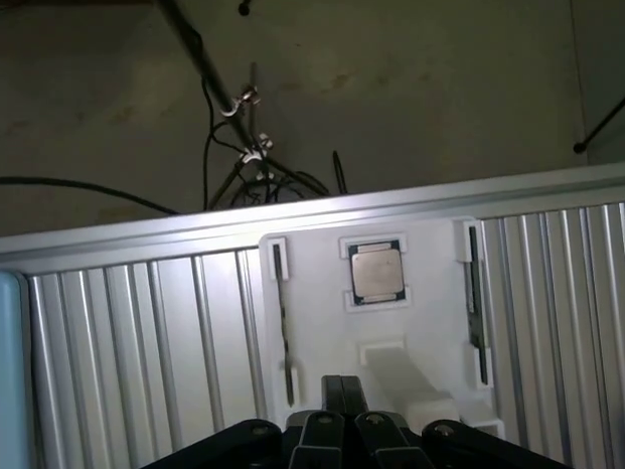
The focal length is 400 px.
Input: Work out how far the point at (386, 232) is from the camera's viewpoint. A rough figure will do.
Output: The point at (386, 232) sits about 350 mm away.
Input: How far back from the lens is the white holder located at (313, 296)? A rough figure will do.
Output: The camera is 349 mm from the white holder located at (313, 296).
Input: How far is the point at (75, 10) from where the picture was taken? A rough figure will do.
Output: Roughly 1213 mm.
Input: Find the distance between the point at (557, 281) and the camera. A rough figure will do.
Output: 370 mm from the camera.
Input: Check whether the distance from the camera to the point at (541, 385) is below 300 mm.
Output: nope
Input: Between the white holder located at (313, 296) and the point at (541, 385), how far is it? A rough figure will do.
Output: Looks like 234 mm.
